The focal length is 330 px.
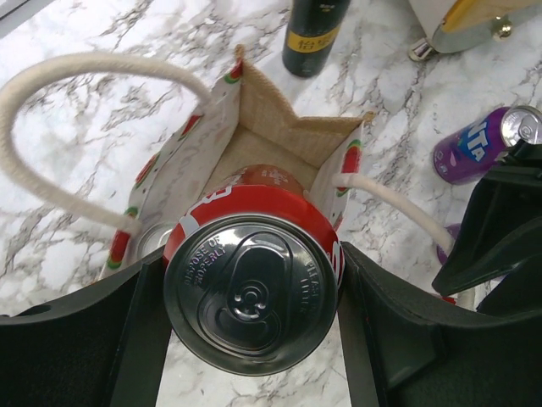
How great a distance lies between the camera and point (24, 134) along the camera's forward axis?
0.379 meters

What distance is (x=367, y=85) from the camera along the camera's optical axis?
1.426 ft

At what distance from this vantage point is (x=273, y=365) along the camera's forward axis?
111mm

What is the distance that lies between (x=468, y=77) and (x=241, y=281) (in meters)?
0.490

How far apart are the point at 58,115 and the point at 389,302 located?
1.429 ft

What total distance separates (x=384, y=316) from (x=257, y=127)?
302mm

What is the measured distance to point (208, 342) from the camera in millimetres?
108

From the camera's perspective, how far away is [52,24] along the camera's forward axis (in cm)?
40.1

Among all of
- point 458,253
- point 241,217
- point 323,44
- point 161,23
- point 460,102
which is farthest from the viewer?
point 460,102

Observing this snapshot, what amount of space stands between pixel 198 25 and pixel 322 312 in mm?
426

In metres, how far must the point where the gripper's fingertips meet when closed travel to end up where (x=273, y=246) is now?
0.046

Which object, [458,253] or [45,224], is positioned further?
[45,224]

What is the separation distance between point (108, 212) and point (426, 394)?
20.7 centimetres

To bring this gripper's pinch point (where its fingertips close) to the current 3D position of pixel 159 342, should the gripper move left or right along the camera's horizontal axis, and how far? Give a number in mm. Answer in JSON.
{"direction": "left", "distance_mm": 32}

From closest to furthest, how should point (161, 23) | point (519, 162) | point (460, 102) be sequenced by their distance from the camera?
point (519, 162)
point (161, 23)
point (460, 102)

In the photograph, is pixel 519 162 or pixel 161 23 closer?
pixel 519 162

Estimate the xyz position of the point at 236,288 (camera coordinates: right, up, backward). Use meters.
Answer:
(-0.012, -0.025, -0.105)

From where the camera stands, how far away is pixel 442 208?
0.422 m

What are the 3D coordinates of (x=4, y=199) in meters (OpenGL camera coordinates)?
(-0.301, 0.009, -0.367)

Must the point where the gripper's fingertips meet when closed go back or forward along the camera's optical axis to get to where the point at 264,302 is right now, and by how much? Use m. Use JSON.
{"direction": "back", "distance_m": 0.044}

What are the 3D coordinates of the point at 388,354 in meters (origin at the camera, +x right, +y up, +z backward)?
(0.027, -0.034, -0.077)

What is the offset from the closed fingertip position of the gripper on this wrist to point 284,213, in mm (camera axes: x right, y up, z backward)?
(11, 17, 40)

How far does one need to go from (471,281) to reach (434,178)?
26.3cm

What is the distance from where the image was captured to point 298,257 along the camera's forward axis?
0.105 metres

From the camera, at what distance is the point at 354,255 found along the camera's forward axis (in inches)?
4.81

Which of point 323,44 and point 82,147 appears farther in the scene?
point 82,147

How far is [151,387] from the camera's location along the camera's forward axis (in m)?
0.105
